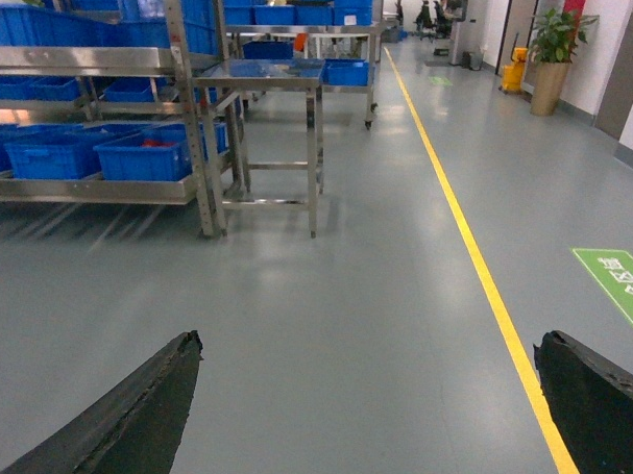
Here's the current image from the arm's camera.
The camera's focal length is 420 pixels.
Along the camera's viewing axis, the point at 80,453 is 0.2 ft out.
Of the point at 528,328 and the green floor sign seen at 618,282, the one with the larger depth is the green floor sign seen at 618,282.
Seen from the camera, the point at 14,20 lies at a depth of 5.5 ft.
Comparing how far the point at 152,390 and the point at 309,84 are from the camera, the farther is the point at 309,84.
From where the picture was taken, the point at 99,416 is about 0.2 ft away.
The distance from the camera to the point at 430,377 is 4.4 ft.
The point at 152,390 lies at a distance from the point at 430,377 of about 4.6 ft.
